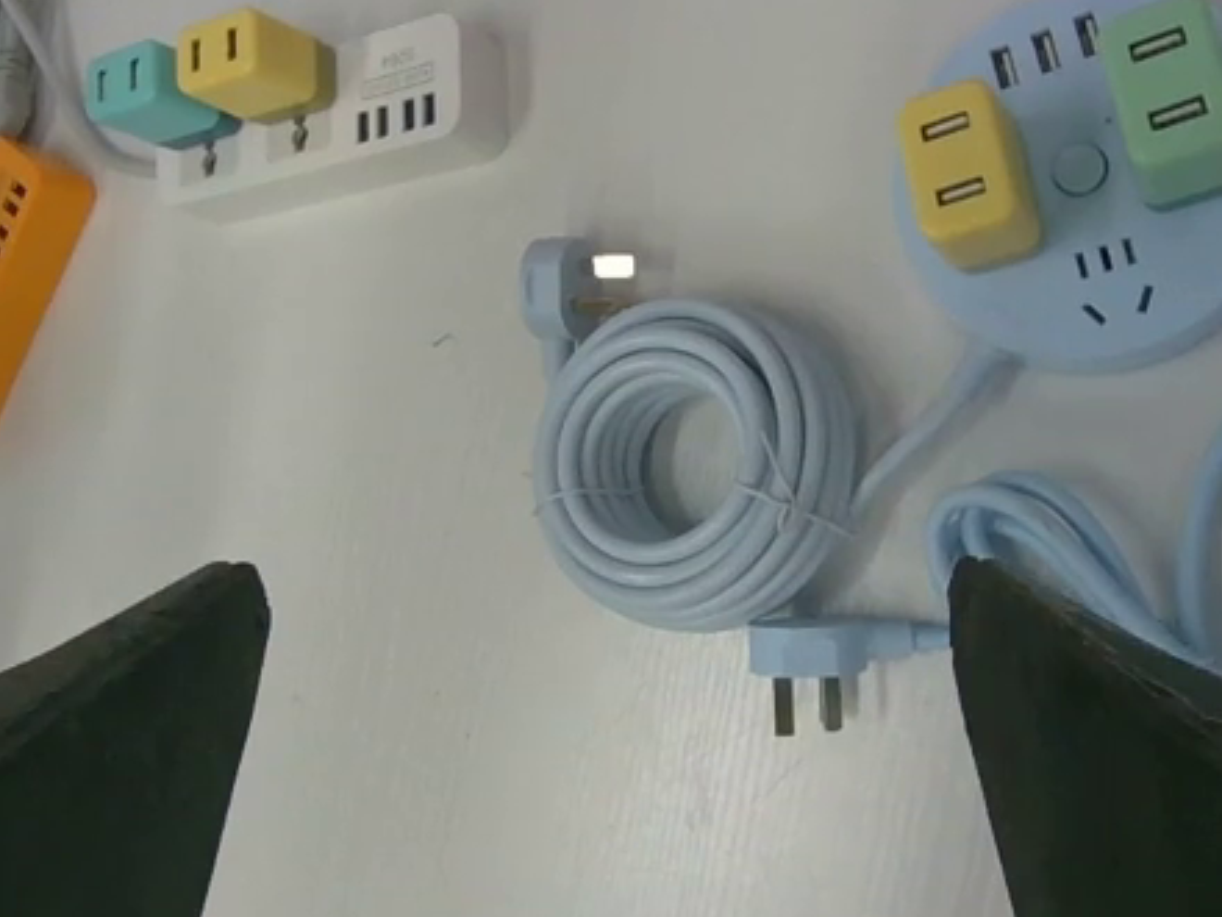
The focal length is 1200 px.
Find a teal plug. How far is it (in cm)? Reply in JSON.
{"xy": [1159, 40], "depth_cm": 28.4}
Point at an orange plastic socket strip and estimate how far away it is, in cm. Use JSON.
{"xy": [23, 207], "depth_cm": 54.9}
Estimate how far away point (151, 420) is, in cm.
54.3
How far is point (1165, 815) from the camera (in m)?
0.091
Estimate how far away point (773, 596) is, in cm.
36.7
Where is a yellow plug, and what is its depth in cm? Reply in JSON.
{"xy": [965, 148], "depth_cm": 30.5}
